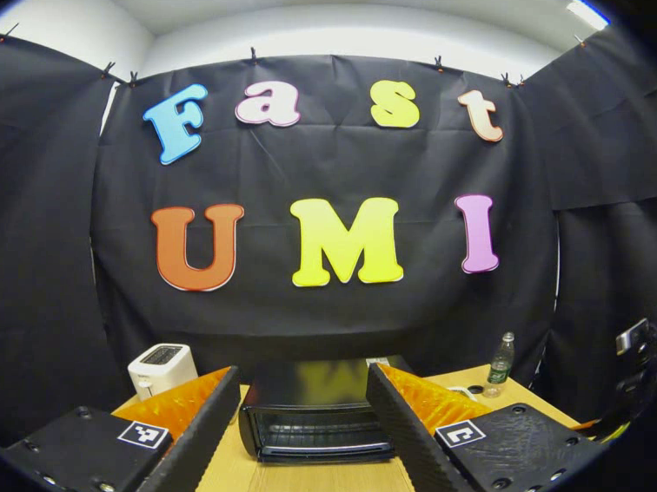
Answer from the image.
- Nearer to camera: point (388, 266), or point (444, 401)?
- Point (444, 401)
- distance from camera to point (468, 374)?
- 0.647 metres
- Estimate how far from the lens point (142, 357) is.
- 0.491 metres
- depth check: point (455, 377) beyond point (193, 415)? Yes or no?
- Yes
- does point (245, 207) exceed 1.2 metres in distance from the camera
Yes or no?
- No
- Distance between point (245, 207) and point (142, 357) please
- 0.530 metres
